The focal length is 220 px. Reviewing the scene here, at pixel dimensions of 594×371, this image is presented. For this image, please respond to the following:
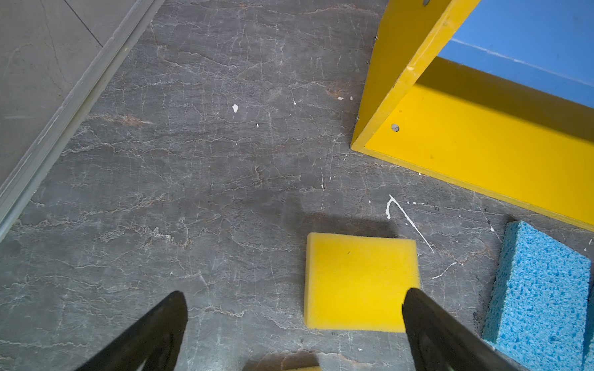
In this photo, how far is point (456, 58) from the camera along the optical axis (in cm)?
13.1

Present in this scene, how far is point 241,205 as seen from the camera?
0.232m

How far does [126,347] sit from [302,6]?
1.270 ft

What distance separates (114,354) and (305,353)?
0.583ft

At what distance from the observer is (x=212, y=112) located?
0.849 feet

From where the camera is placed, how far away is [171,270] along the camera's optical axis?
0.688 feet

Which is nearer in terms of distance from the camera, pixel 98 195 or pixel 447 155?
pixel 98 195

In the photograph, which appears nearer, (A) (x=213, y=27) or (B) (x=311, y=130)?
(B) (x=311, y=130)

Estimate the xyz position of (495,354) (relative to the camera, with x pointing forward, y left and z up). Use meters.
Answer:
(0.063, -0.055, -0.043)

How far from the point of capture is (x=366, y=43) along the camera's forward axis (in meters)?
0.308

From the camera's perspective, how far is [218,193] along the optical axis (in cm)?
23.3

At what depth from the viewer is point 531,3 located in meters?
0.139

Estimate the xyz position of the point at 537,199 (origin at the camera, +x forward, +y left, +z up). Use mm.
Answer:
(252, -270, -14)

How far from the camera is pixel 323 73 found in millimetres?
288

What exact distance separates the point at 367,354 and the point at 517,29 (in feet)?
0.821

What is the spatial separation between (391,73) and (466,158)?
0.155 m

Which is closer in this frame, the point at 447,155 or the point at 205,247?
the point at 205,247

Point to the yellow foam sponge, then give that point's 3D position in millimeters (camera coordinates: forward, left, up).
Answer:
(357, 282), at (193, -51, -77)
